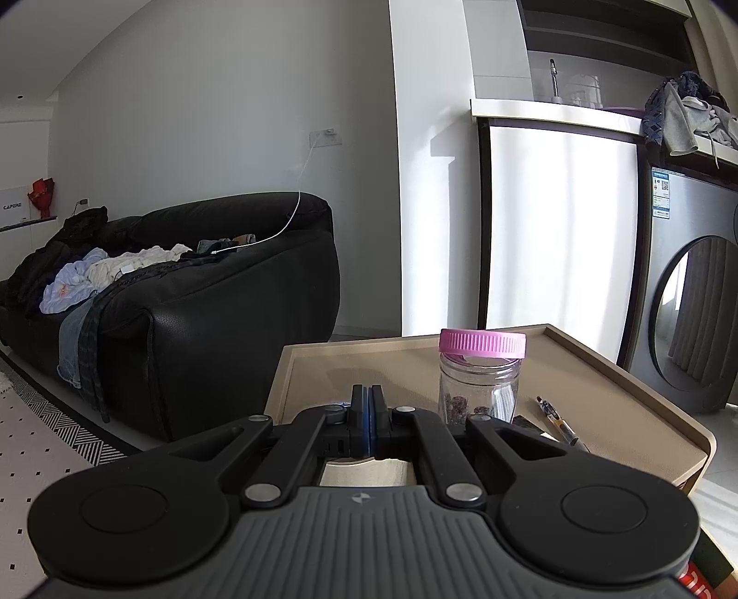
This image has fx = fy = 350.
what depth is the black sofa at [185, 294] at 0.71 metres
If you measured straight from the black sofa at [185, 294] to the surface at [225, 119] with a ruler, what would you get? 1.43 metres
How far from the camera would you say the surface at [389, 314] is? 1.67 metres
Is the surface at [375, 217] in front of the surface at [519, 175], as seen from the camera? no
